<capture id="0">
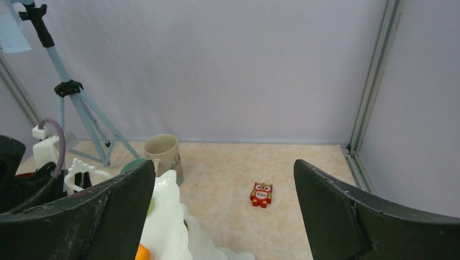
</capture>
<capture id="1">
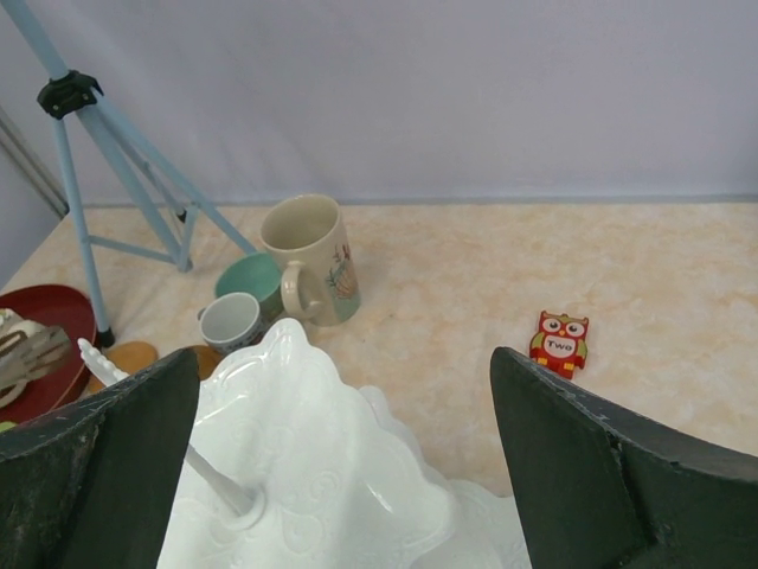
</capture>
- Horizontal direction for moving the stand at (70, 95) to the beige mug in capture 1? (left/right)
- Right
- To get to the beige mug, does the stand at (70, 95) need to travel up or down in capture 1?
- Down
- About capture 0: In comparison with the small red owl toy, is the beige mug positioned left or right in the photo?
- Left
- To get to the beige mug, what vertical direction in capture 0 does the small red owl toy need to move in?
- Up
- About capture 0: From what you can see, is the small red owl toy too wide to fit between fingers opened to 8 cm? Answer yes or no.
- No
